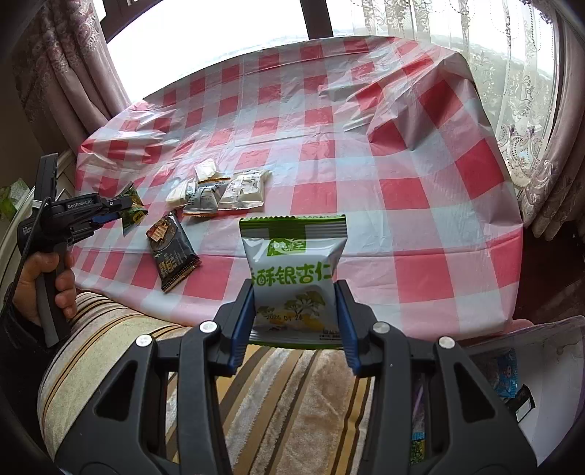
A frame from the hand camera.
* **the striped cushion at [256, 395] distance to camera:** 4.3 in
* **the black packet at [172, 249] observed depth:** 10.0 in
* **far object the spot at [263, 82] vs the spot at [428, 255]:** The spot at [263, 82]
* **further back: the spot at [224, 159] or the spot at [326, 170]:** The spot at [224, 159]
* **measured distance the striped cushion at [256, 395] to the black packet at [172, 249]:** 8.3 in
* **depth margin the spot at [130, 132] over the spot at [392, 309]:** 12.0 in
* **Distance (the spot at [263, 82], the spot at [326, 170]):** 13.6 in
